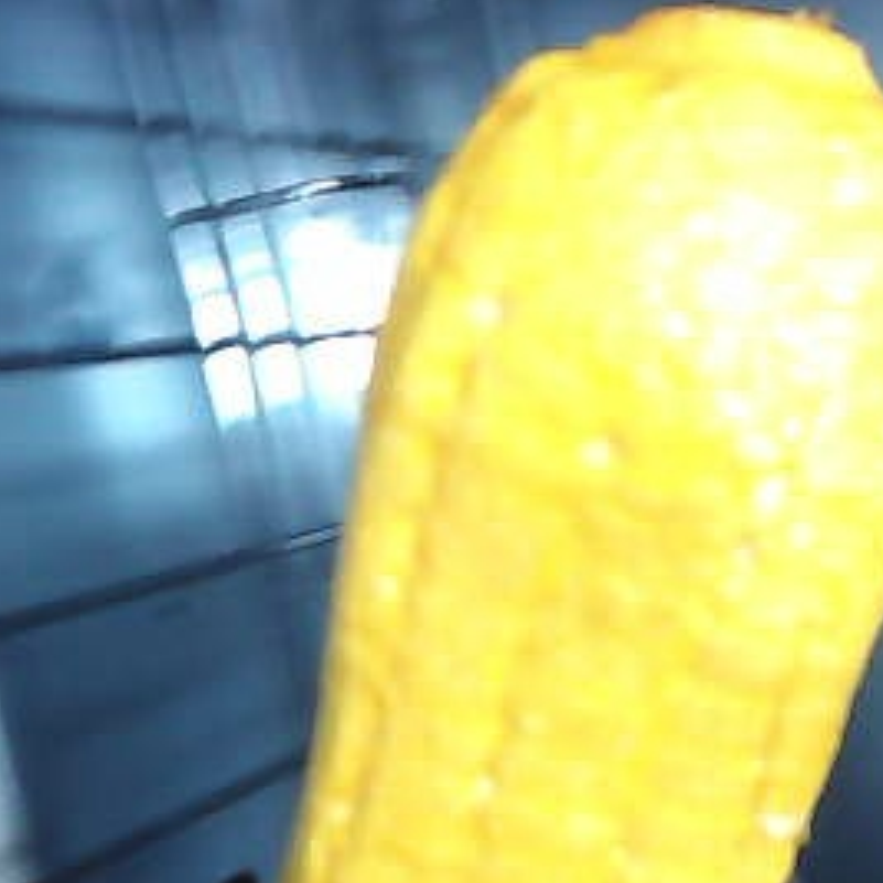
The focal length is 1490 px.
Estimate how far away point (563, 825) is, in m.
0.099
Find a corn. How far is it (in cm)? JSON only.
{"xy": [620, 663], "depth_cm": 9.6}
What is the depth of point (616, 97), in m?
0.090
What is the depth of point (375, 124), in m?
0.310
